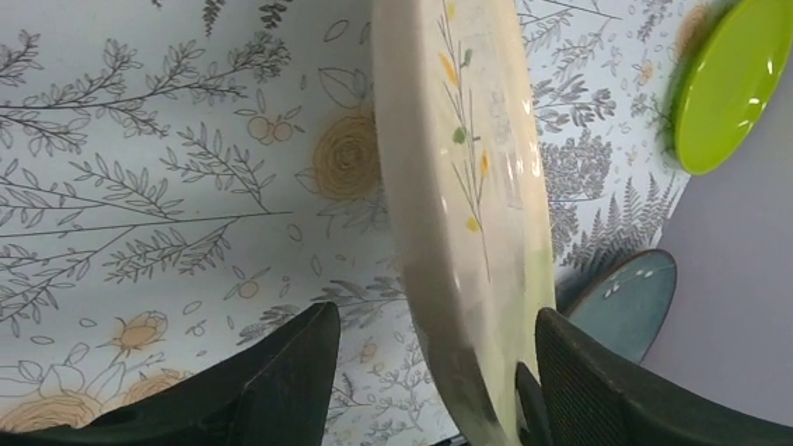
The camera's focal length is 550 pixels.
If the image were cropped to keep only x < width / 2, would the plate at (733, 77) be cut out?
=> yes
Scanning this image right to left, as in Arabic, would you reach the orange flower at (73, 408) after or before the centre?
=> after
Looking through the wrist camera, on which side of the gripper would you not find the orange flower at (73, 408): right or left?
=> right
